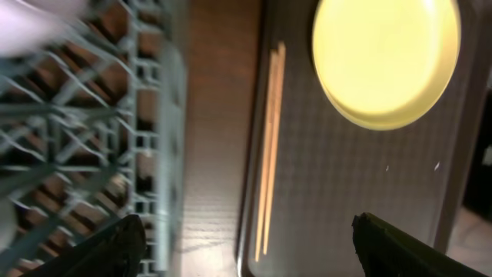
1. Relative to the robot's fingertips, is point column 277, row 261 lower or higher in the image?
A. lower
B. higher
A.
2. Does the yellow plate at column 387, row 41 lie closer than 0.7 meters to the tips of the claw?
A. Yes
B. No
A.
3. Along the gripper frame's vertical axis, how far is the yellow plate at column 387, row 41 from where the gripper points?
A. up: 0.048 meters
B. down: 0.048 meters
A.
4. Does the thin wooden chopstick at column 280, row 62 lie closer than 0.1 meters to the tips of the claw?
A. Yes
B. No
B.
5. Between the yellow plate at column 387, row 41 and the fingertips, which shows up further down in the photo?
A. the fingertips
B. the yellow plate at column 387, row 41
A.
